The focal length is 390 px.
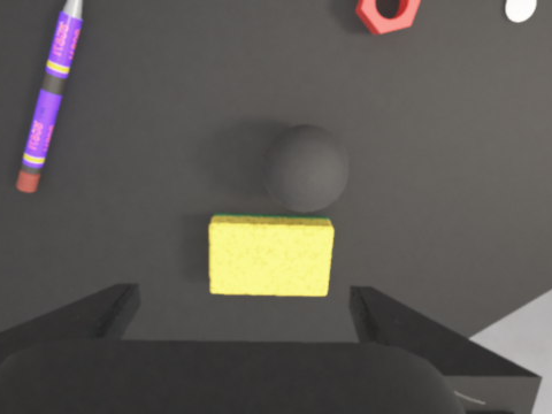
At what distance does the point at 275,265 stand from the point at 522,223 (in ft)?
0.649

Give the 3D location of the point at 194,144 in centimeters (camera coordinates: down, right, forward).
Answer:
(-4.4, -5.7, 27.7)

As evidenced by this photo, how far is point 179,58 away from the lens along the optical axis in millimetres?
257

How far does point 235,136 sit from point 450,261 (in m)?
0.199

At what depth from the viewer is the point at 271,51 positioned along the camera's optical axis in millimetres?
257

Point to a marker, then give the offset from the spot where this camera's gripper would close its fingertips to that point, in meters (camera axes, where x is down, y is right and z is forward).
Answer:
(51, 94), offset (-0.102, -0.133, 0.118)

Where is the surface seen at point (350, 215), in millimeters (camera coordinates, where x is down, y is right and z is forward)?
(7, 57, 300)

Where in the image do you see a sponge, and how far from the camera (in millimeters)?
[269, 253], 282 millimeters

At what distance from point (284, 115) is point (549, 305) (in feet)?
2.010

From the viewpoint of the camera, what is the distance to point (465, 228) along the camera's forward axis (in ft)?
1.004

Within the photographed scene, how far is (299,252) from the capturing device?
0.282 meters

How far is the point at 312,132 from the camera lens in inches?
9.29

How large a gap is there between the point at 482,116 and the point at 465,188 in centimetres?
5.3

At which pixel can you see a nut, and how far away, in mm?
[382, 24], 237 mm

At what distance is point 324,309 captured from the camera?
32.9 centimetres

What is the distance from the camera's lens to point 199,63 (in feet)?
0.847

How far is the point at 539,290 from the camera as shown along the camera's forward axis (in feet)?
1.078

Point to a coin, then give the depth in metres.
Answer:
(519,9), 0.250 metres
